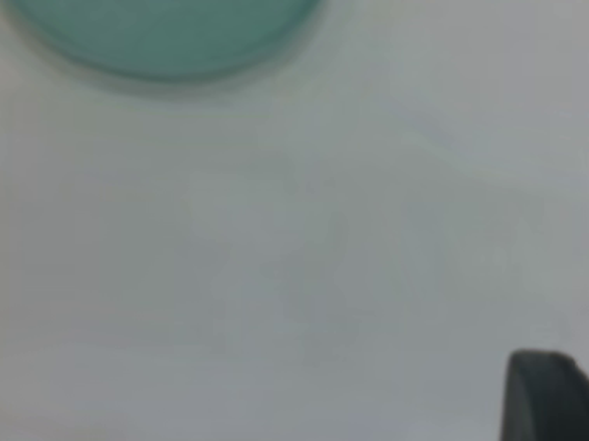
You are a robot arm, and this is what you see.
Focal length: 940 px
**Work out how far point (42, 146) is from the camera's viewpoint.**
19.8 in.

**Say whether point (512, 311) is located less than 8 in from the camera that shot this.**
No

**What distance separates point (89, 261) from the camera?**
Depth: 18.7 in.

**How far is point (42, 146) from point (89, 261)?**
The distance is about 2.9 in.

